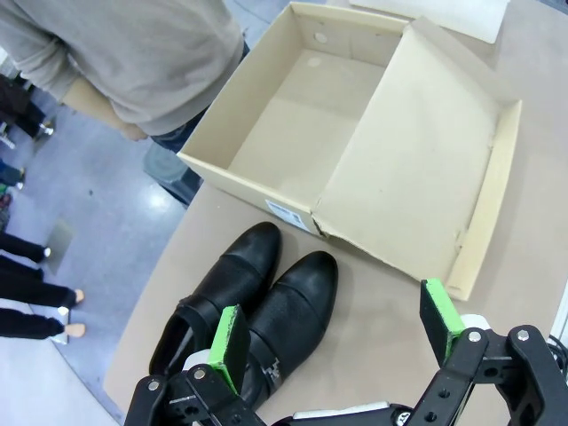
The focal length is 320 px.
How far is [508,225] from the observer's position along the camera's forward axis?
387 mm

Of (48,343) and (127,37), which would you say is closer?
(127,37)

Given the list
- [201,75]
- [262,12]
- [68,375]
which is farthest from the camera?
[262,12]

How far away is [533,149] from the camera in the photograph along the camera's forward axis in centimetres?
40.4

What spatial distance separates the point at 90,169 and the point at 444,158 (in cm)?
233.3

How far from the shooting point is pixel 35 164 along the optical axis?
2.36 metres

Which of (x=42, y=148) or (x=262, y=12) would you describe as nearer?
(x=262, y=12)

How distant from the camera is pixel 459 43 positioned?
0.38 meters

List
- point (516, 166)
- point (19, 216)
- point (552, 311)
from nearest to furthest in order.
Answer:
point (552, 311) → point (516, 166) → point (19, 216)

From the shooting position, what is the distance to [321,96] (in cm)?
53.0

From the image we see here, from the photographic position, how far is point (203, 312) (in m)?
0.37

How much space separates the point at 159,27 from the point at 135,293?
4.815 feet

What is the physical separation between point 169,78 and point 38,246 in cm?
215.4

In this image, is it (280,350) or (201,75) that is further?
(201,75)

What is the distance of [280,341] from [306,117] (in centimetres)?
35.7

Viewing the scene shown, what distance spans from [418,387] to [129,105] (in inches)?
28.37

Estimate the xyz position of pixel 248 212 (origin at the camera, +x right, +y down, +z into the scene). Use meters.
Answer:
(-0.058, -0.010, 0.500)

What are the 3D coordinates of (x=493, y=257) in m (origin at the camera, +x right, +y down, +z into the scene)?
(0.289, 0.054, 0.382)

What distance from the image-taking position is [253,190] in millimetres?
385

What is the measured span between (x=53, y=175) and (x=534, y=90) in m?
2.97

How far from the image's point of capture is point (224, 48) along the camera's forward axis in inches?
23.66

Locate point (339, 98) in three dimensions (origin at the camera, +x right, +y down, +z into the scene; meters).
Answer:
(0.091, -0.206, 0.520)

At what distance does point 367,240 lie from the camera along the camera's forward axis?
35.8cm
